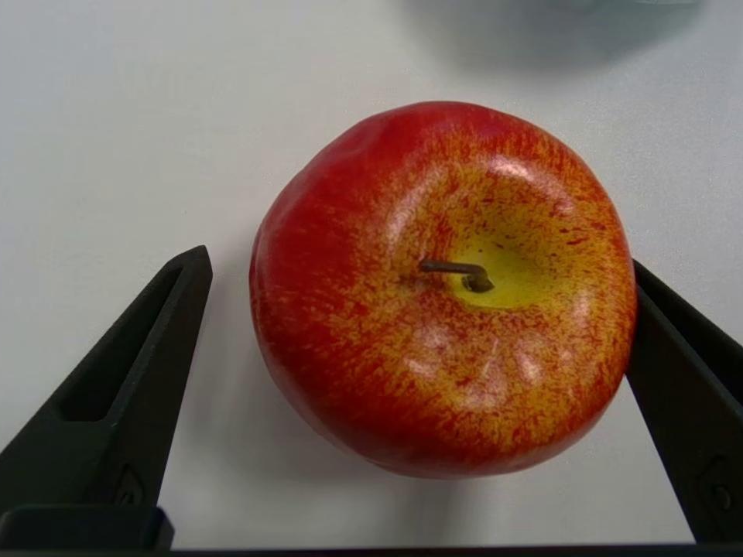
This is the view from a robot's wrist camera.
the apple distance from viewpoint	0.08 m.
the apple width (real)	0.07 m.
